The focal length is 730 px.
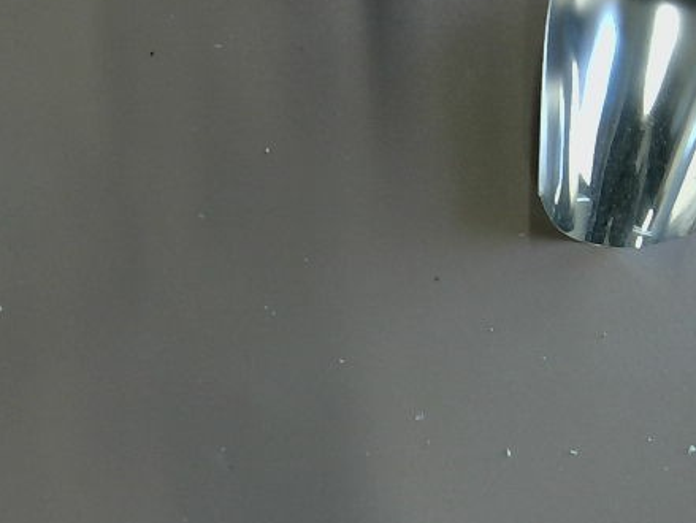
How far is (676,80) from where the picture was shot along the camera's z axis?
12.18 inches

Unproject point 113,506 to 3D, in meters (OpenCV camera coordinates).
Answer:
(-0.108, 0.113, 0.340)

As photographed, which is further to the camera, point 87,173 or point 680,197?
point 87,173

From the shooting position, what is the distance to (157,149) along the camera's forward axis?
13.60 inches

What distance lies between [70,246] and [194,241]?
0.191 feet

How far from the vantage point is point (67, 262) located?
0.35 meters

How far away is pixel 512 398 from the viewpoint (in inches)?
13.08

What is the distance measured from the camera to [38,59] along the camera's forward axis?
35.0cm

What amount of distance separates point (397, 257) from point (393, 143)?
53 millimetres

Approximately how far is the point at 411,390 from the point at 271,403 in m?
0.06

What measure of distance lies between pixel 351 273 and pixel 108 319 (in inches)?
4.52

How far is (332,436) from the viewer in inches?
13.23

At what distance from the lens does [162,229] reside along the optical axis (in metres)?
0.34

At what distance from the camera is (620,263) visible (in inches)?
13.06

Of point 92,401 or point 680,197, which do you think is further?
point 92,401

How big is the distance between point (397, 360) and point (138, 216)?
138mm

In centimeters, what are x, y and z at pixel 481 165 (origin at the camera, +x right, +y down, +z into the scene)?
(6.1, -4.4, 33.7)

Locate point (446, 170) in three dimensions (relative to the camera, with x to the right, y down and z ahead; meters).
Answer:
(0.045, -0.042, 0.338)

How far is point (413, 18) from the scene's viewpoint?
1.120ft

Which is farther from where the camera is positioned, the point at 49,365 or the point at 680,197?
the point at 49,365

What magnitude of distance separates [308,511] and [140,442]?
0.08 m
